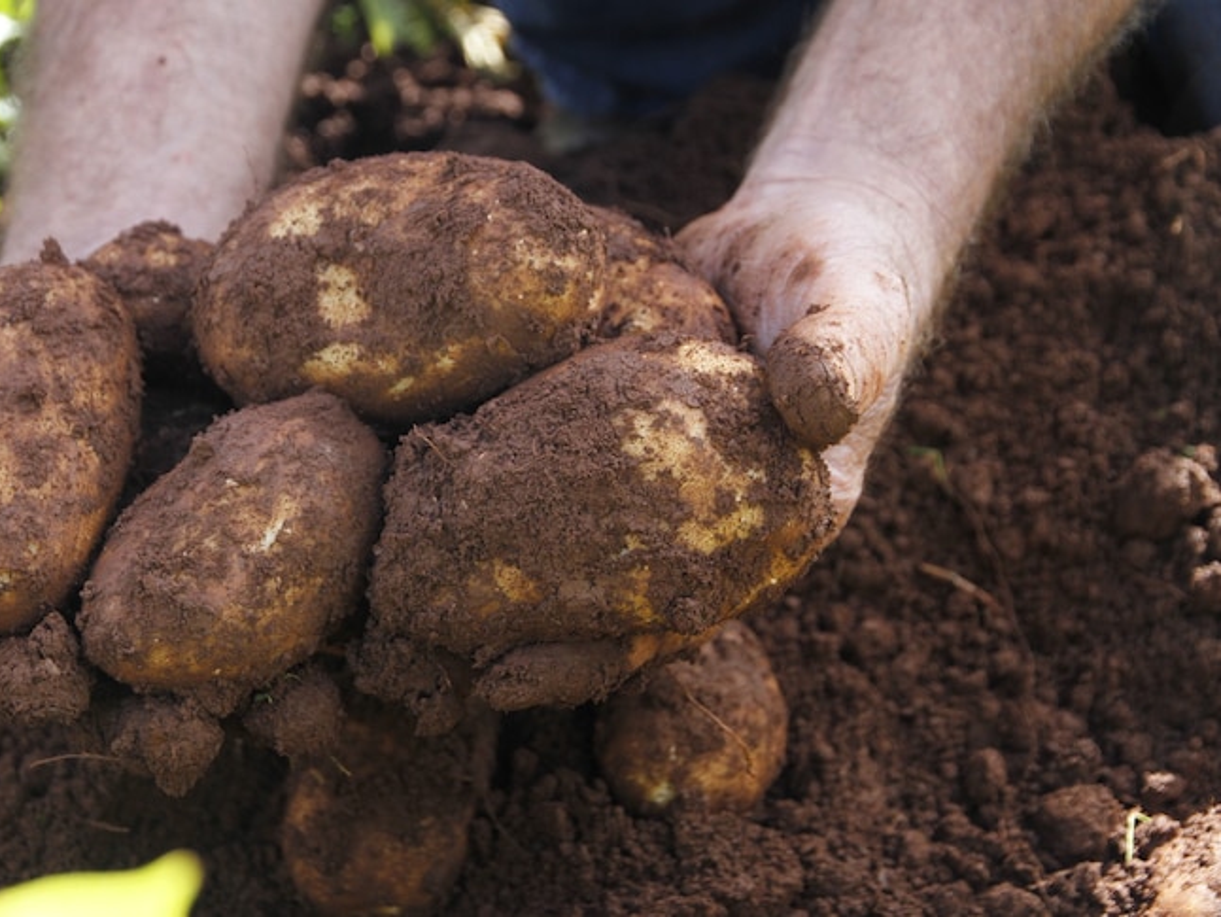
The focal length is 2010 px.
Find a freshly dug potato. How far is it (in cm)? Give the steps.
Location: (594, 520)
Edges: (371, 619), (791, 437)
Size in pixels = sqrt((791 - 371)**2 + (619 - 437)**2) = 458 px
Real size ~ 11.3 cm
Distance from the camera = focal length * real size / size in pixels = 2010 * 11.3 / 458 = 49.6 cm
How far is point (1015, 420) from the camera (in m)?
0.69
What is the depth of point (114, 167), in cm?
71.8
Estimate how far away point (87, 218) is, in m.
0.70
